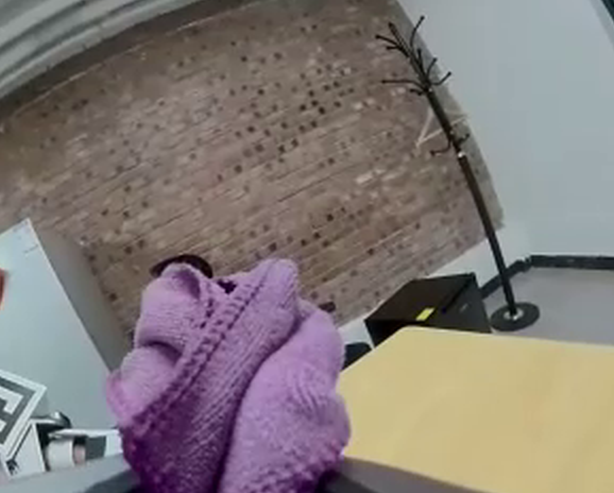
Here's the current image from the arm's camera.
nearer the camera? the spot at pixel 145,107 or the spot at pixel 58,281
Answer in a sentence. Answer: For the spot at pixel 145,107 versus the spot at pixel 58,281, closer to the camera is the spot at pixel 58,281.
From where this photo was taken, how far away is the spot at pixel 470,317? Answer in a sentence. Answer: From where the picture was taken, the spot at pixel 470,317 is about 136 cm away.
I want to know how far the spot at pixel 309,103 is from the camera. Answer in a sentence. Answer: The spot at pixel 309,103 has a depth from the camera of 186 cm.
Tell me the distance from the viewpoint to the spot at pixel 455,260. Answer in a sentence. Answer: From the lens, the spot at pixel 455,260 is about 217 cm away.
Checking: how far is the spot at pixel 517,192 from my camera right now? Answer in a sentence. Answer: Relative to the camera, the spot at pixel 517,192 sits at a depth of 222 cm.
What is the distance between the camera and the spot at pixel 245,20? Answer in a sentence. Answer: The estimated depth of the spot at pixel 245,20 from the camera is 177 cm.
